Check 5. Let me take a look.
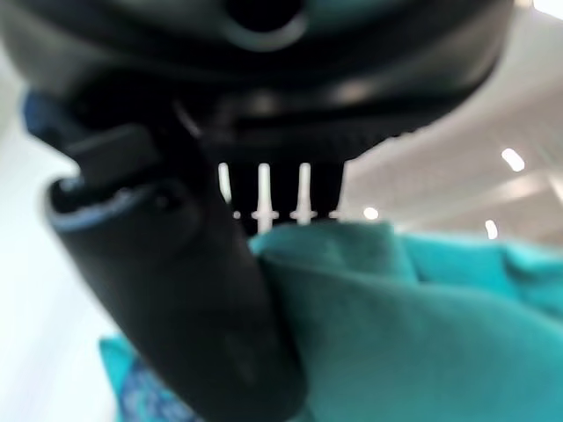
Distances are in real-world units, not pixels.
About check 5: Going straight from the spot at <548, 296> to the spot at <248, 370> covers 9.2 cm.
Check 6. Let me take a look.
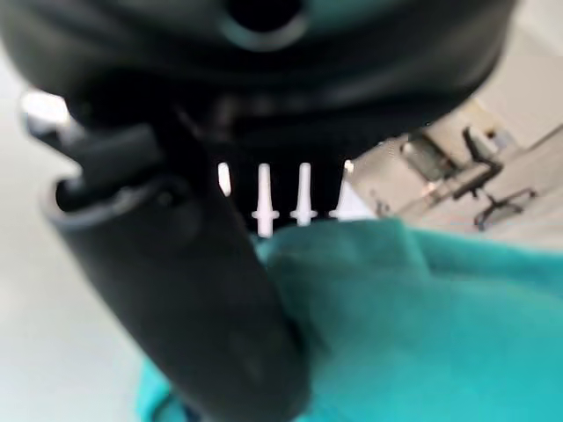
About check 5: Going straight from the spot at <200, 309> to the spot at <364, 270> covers 5.3 cm.
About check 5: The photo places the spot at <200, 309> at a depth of 6.1 cm.
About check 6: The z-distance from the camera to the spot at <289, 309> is 9.0 cm.
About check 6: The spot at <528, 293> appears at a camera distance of 7.7 cm.
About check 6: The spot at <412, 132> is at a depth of 6.5 cm.
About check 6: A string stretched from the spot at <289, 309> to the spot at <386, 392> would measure 3.7 cm.
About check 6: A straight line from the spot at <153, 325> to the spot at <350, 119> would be 7.1 cm long.
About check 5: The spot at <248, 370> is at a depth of 6.8 cm.
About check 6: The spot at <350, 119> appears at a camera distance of 6.2 cm.
